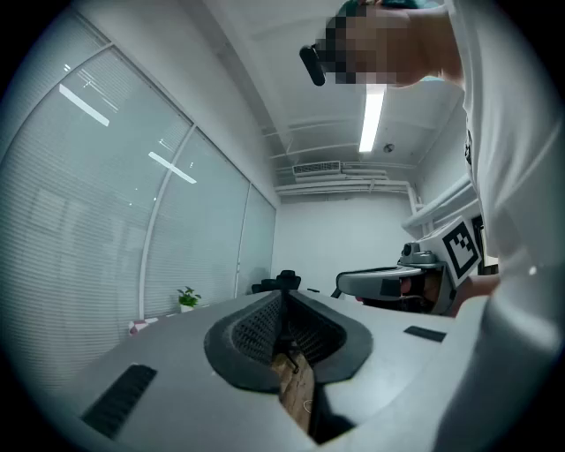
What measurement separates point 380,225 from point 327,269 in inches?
56.80

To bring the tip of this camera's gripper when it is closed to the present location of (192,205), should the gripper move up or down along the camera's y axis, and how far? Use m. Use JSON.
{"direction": "up", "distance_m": 0.230}

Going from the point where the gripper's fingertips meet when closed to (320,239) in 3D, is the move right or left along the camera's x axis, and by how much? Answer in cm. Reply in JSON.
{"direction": "right", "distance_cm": 75.1}

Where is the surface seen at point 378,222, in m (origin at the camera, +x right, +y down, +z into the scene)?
(1.991, -0.064, 2.427)

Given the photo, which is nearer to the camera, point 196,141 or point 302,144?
point 196,141

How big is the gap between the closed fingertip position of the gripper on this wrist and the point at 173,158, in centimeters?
126.0

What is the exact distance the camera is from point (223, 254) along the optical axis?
1.406 metres

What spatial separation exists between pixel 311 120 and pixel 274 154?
1125 millimetres

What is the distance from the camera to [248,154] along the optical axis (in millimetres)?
1846

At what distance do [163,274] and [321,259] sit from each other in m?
2.450

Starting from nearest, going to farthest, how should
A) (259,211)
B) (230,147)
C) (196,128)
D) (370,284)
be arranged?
(370,284)
(196,128)
(230,147)
(259,211)

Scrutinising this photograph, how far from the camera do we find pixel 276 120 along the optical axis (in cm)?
180.8

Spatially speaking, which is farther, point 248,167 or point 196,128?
point 248,167

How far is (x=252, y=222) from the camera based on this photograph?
200.2cm

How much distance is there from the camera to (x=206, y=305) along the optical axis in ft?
3.595

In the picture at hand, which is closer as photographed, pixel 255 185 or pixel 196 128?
pixel 196 128

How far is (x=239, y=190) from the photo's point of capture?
169.5 centimetres

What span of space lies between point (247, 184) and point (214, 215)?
2.604 ft

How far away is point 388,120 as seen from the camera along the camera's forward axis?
4.830 ft

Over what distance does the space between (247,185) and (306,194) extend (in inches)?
63.81

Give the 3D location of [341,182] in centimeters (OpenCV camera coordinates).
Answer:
(111.6, -82.3, 236.1)

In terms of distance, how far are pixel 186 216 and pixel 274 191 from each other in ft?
6.762

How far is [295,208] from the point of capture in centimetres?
301.3

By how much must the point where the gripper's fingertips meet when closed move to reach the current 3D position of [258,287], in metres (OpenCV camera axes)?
(-0.360, 0.834, 1.654)

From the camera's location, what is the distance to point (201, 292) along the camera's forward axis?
42.25 inches

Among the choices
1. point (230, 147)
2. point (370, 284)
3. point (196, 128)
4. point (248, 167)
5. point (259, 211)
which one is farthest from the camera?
point (259, 211)

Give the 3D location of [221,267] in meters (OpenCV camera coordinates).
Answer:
(-0.686, 0.477, 1.354)
